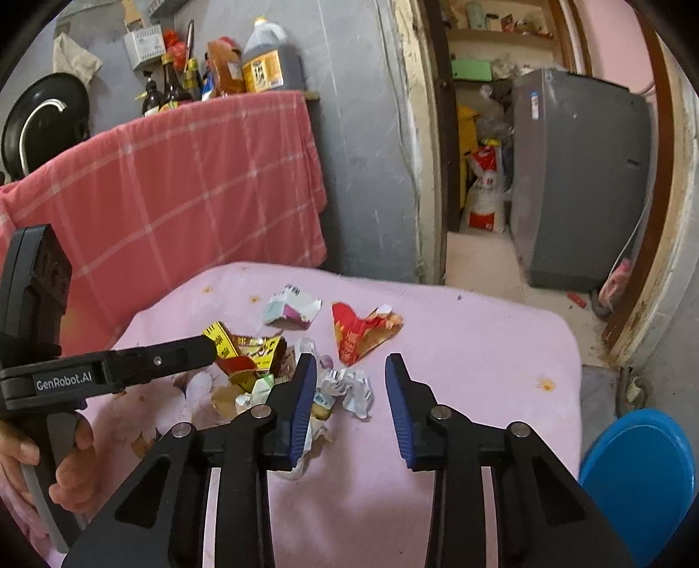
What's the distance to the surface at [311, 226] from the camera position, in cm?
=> I'd estimate 57.9 cm.
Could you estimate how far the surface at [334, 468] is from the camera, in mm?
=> The depth is 123 mm.
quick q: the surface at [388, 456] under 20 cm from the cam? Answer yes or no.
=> Yes
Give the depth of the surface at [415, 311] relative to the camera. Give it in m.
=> About 0.218 m from the camera.
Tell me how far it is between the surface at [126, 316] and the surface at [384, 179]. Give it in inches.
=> The distance is about 22.6 in.
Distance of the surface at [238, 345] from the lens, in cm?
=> It's 18.0 cm away.
